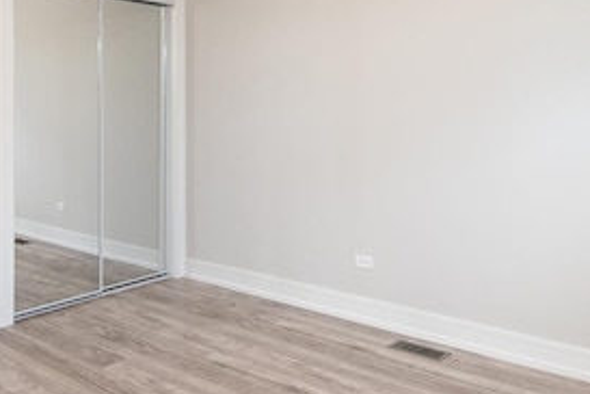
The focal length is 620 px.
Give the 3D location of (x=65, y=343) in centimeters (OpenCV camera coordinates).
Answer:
(-132, 81, 369)

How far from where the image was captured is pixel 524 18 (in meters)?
3.27

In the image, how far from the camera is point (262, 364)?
3470 millimetres

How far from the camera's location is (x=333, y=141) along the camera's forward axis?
4157 mm

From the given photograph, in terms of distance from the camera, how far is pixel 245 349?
367 centimetres

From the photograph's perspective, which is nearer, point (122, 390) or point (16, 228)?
point (122, 390)

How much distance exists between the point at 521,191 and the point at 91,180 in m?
2.88

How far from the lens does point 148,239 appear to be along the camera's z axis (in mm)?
4978

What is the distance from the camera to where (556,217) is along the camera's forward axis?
10.9 ft

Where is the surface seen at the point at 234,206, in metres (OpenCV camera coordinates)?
(-0.47, 0.05, 4.78)

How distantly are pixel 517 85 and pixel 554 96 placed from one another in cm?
20

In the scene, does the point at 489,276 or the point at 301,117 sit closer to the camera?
the point at 489,276

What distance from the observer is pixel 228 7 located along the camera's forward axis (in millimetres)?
4587

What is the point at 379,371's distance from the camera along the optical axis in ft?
11.2

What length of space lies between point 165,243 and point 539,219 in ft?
9.44

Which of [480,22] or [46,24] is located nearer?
[480,22]

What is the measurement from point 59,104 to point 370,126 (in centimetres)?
213

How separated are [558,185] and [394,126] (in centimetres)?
100

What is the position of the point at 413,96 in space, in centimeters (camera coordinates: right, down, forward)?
(71, -62, 374)

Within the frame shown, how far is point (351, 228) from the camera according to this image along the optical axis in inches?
163

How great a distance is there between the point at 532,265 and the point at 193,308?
2.18 meters
